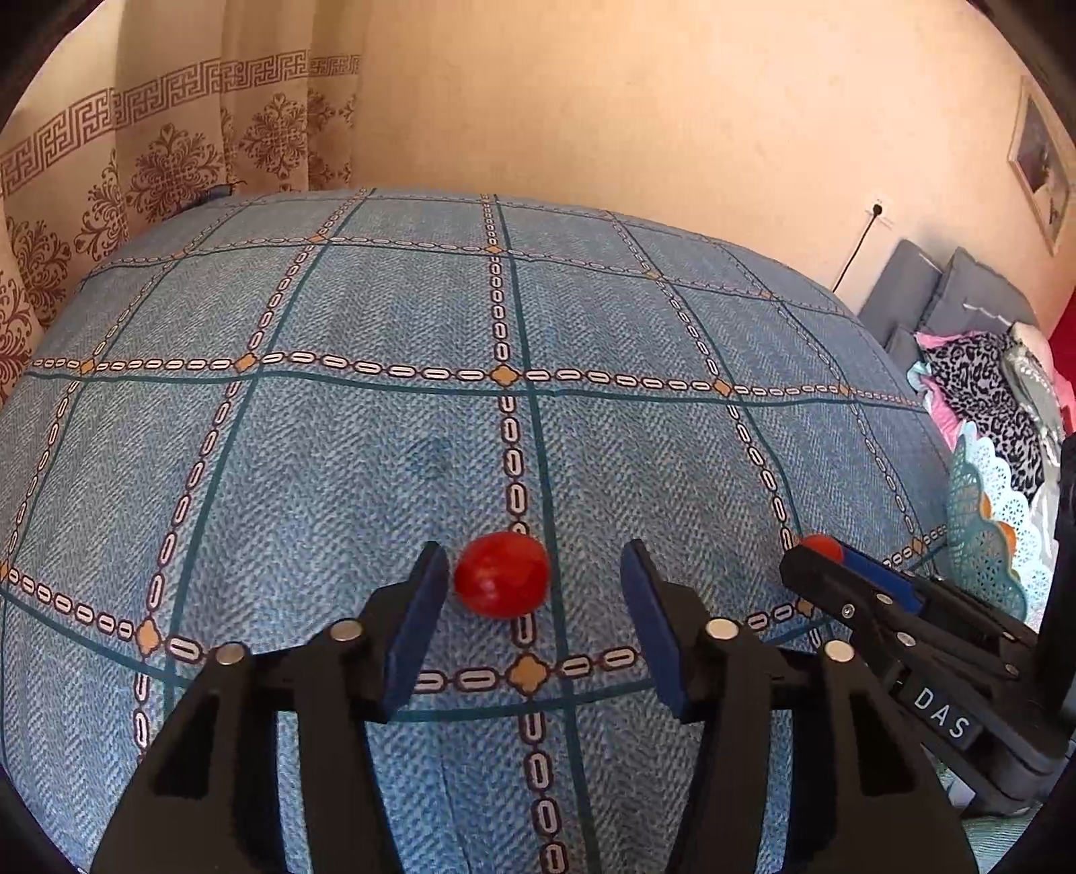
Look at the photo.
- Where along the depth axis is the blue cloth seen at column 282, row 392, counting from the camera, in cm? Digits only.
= 15.1
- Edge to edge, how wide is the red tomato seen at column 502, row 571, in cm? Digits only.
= 2.7
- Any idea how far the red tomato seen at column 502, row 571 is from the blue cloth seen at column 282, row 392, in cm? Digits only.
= 12.0
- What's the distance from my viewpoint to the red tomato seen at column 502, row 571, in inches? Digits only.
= 4.4
